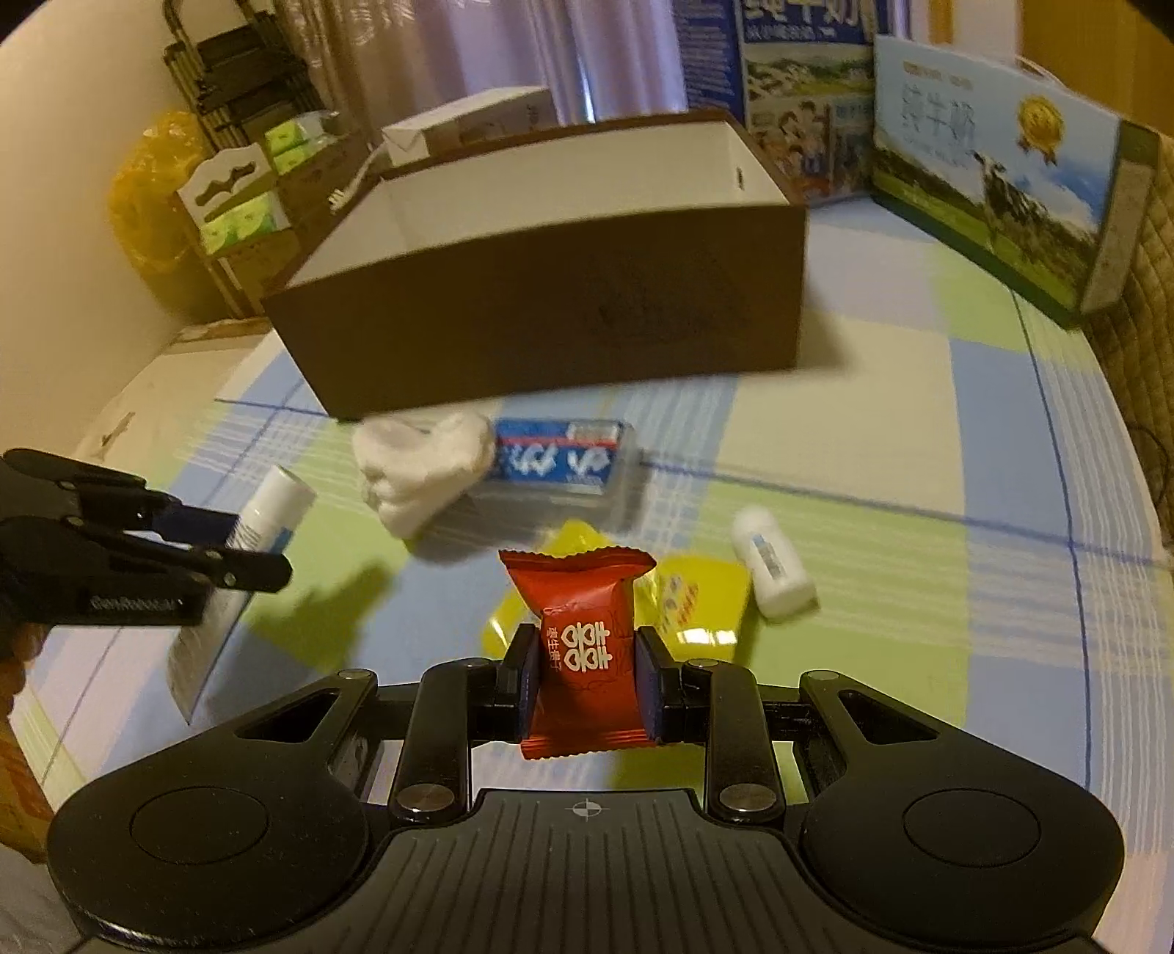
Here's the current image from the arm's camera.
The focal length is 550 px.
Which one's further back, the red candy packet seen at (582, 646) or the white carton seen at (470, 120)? The white carton
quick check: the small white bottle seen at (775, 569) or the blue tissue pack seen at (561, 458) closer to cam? The small white bottle
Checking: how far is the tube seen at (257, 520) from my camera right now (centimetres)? 22.1 cm
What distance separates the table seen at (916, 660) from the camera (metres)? 0.207 m
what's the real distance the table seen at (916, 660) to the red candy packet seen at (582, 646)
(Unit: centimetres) 16.9 cm
